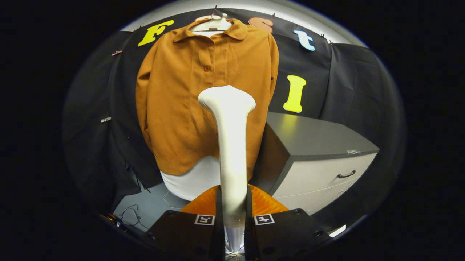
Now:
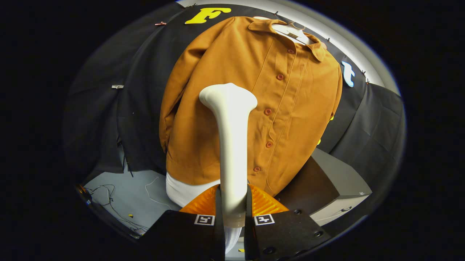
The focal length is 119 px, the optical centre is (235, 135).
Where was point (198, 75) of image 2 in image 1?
[151, 93]
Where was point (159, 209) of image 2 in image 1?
hidden
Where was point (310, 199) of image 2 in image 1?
[275, 163]
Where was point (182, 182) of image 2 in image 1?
[173, 174]
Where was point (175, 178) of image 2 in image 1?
[167, 173]
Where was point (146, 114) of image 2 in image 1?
[138, 133]
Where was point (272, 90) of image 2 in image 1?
[204, 81]
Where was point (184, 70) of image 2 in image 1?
[142, 92]
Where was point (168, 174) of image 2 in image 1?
[162, 172]
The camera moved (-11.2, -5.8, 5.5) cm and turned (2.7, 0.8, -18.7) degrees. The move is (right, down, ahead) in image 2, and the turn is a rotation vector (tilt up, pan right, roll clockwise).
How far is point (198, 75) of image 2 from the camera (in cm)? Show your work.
Match in image 1: (151, 93)
Lens distortion: too large to triangulate
Estimated depth ≈ 20.6 cm
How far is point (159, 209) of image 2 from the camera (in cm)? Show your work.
Match in image 1: hidden, so can't triangulate
Estimated depth ≈ 73.2 cm
